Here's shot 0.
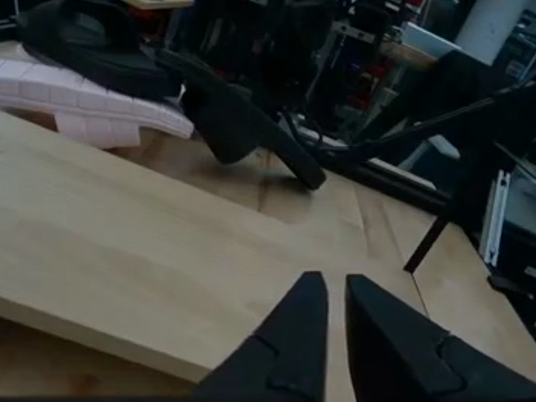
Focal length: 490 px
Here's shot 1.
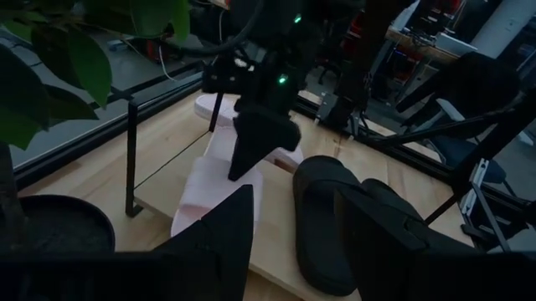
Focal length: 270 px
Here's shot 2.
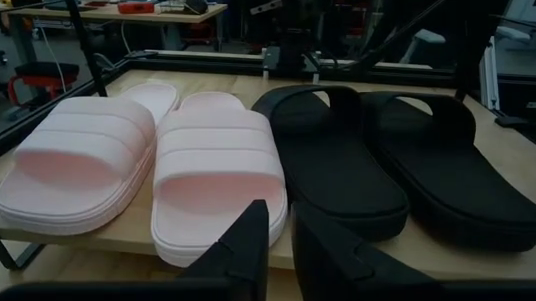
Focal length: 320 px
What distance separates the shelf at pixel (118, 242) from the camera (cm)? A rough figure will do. It's about 22 cm away.
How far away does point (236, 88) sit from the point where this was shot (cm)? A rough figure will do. 65 cm or so.
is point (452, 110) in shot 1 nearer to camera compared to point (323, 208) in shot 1 No.
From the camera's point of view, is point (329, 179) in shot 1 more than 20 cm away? Yes.
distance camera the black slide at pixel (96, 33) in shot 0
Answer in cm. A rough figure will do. It's roughly 59 cm from the lens.
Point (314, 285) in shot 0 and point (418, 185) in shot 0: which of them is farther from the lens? Point (418, 185) in shot 0 is deeper.
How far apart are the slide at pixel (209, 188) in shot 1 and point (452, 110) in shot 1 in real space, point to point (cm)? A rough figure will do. Around 203 cm, point to point.
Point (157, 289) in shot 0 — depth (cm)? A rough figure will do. Estimated at 29 cm.
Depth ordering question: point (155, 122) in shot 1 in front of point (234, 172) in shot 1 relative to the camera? No.
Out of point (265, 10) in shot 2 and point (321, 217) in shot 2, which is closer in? Pretty sure it's point (321, 217) in shot 2.
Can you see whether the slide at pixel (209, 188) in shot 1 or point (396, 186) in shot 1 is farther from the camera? It would be point (396, 186) in shot 1.
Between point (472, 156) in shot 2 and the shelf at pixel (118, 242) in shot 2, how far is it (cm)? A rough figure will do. Around 31 cm.
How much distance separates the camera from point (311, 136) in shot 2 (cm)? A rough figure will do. Somewhere near 31 cm.
